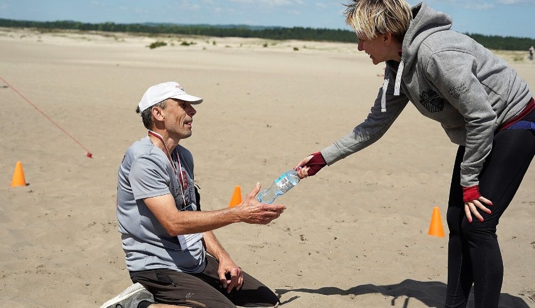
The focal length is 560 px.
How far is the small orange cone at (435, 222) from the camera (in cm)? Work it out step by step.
Edge pixels: (438, 207), (432, 236)
Physical span ≈ 33.5 cm
Apparent span = √((438 − 432)² + (236 − 207)²) = 30 px
Distance from the camera = focal length × physical span ÷ apparent span = 560 × 33.5 ÷ 30 = 625.3 cm
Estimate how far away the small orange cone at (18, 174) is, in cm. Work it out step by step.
Edge pixels: (17, 161), (19, 186)
Physical span ≈ 33.5 cm
Apparent span = √((19 − 17)² + (186 − 161)²) = 25 px
Distance from the camera = focal length × physical span ÷ apparent span = 560 × 33.5 ÷ 25 = 750.4 cm
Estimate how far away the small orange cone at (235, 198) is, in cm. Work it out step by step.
Edge pixels: (238, 185), (231, 207)
Physical span ≈ 29.1 cm
Apparent span = √((238 − 231)² + (207 − 185)²) = 23 px
Distance from the camera = focal length × physical span ÷ apparent span = 560 × 29.1 ÷ 23 = 708.5 cm
